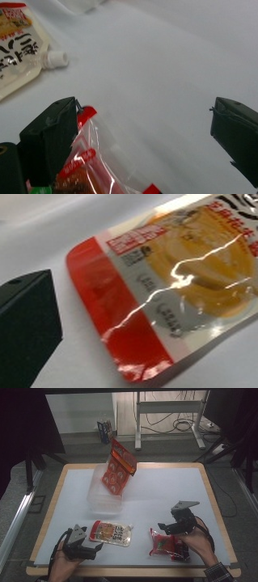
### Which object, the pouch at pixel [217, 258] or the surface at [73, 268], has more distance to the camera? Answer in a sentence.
Depth comparison of the pouch at pixel [217, 258] and the surface at [73, 268]: the farther is the surface at [73, 268].

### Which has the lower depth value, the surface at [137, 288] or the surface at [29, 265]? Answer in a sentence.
Between the surface at [137, 288] and the surface at [29, 265], the one that comes first in depth is the surface at [137, 288].

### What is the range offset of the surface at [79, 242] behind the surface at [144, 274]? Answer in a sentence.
From the camera, the surface at [79, 242] is more distant than the surface at [144, 274] by 4.2 centimetres.

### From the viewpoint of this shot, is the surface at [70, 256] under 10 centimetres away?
No.

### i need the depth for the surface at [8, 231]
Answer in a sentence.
The camera is separated from the surface at [8, 231] by 19.9 centimetres.

